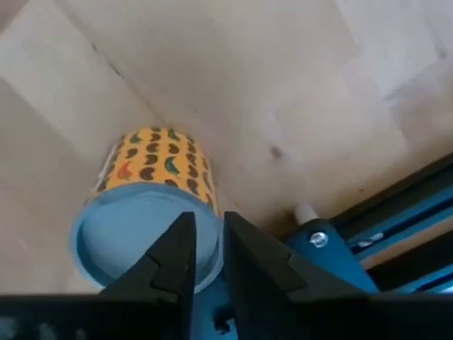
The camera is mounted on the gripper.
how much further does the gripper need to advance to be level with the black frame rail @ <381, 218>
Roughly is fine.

2 in

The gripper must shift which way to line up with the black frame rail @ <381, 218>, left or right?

right

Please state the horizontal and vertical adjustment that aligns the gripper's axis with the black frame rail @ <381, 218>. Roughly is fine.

4 in right and 1 in down

